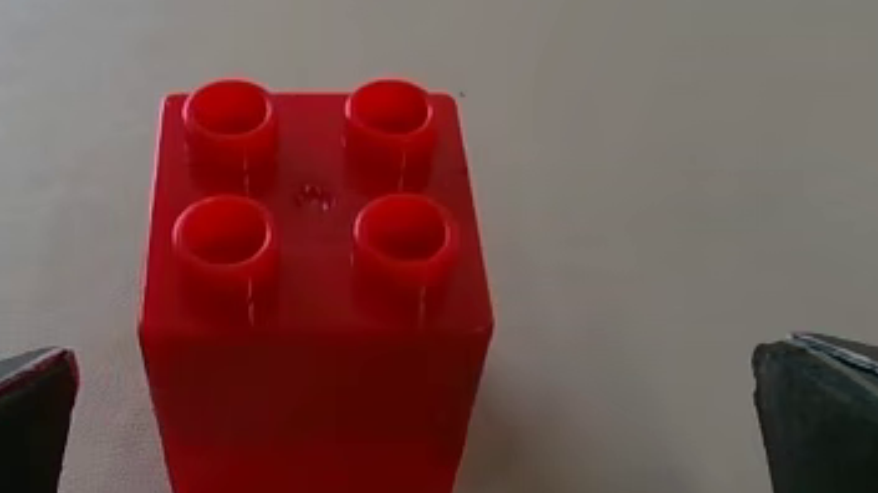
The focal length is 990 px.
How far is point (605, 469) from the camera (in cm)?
12.5
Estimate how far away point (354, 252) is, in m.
0.10
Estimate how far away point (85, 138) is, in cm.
16.0
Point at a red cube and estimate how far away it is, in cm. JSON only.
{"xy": [312, 302], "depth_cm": 10.0}
